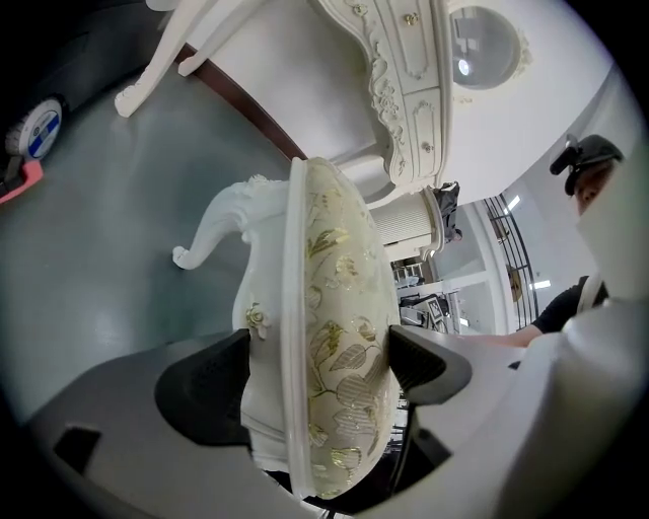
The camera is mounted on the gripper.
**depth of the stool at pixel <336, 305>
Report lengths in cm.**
The camera is 7.2 centimetres from the stool at pixel <336, 305>.

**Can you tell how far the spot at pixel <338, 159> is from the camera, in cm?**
It's about 90.0 centimetres away.

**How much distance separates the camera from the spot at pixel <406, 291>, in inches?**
That's 116.3 inches.

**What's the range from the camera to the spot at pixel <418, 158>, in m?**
Looks like 0.456 metres.

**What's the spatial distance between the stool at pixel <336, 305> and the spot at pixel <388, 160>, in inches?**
24.5 inches

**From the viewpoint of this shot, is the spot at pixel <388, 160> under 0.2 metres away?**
no

